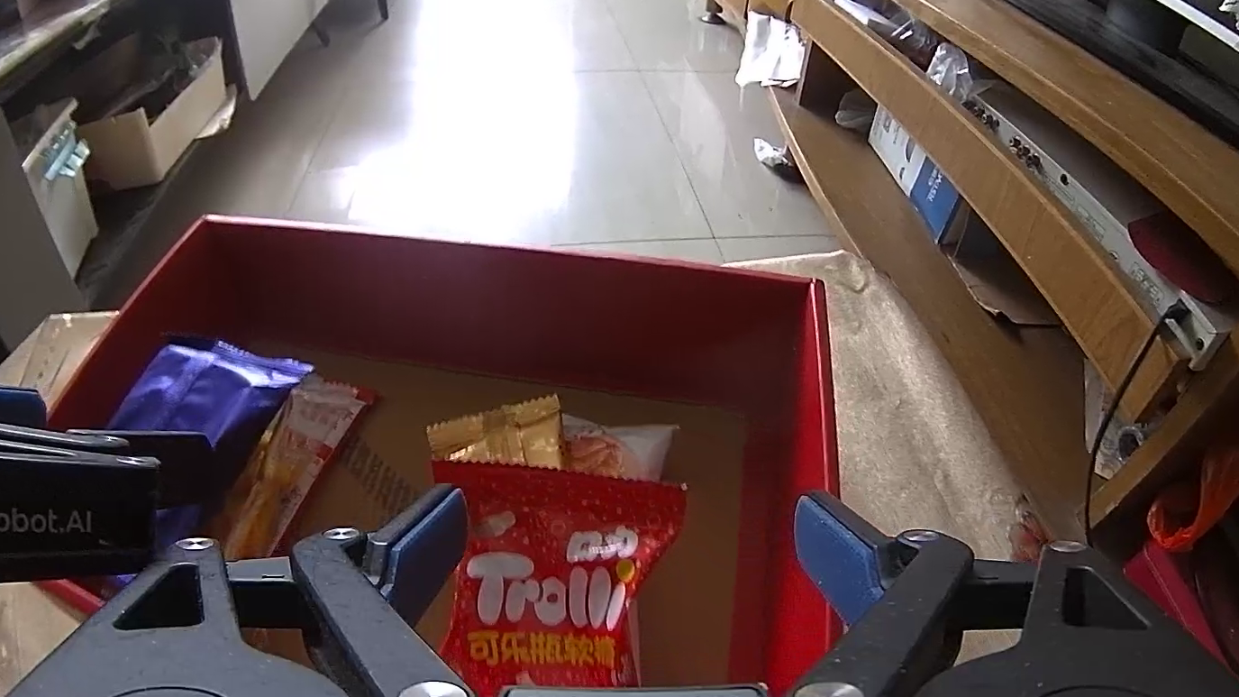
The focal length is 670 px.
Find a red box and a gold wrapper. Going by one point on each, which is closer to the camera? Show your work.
Red box: at (734, 341), depth ≈ 26.9 cm
Gold wrapper: at (514, 435), depth ≈ 23.8 cm
Compare the depths: 23.8 < 26.9
Closer: gold wrapper
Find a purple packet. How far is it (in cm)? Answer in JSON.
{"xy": [219, 389], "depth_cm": 20.7}
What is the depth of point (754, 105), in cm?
118.5
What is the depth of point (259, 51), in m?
0.912
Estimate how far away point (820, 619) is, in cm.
16.3
